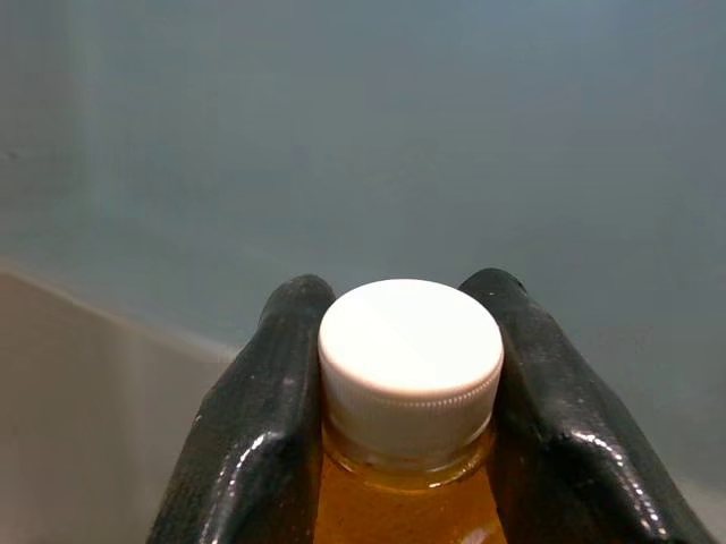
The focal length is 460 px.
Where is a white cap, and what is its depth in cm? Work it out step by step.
Pixel: (412, 354)
Endpoints: (322, 377), (502, 362)
Apparent size = √((502 − 322)² + (377 − 362)²) = 181 px
Physical size ≈ 2.6 cm
Distance from the camera = focal length × physical size / apparent size = 460 × 2.6 / 181 = 6.6 cm
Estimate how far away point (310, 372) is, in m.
0.064
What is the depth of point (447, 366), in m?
0.063
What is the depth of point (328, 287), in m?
0.085
